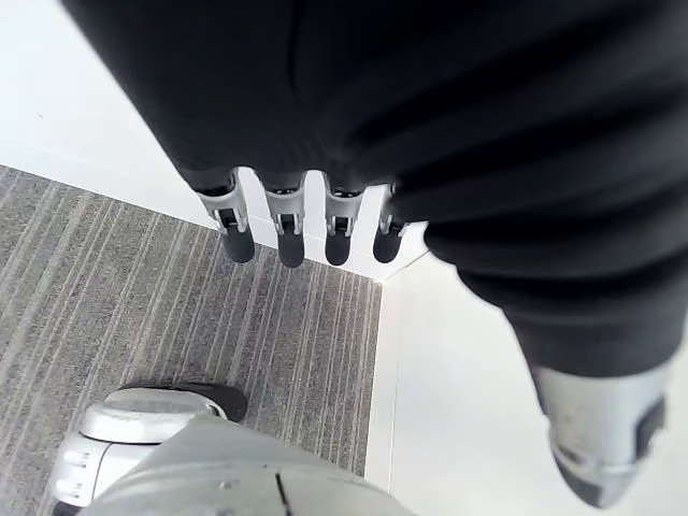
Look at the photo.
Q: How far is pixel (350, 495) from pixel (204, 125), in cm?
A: 13.7
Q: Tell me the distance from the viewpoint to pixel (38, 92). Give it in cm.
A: 37.3
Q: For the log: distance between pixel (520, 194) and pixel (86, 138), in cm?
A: 57.6
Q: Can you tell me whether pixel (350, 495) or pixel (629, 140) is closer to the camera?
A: pixel (629, 140)
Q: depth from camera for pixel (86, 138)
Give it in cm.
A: 44.6
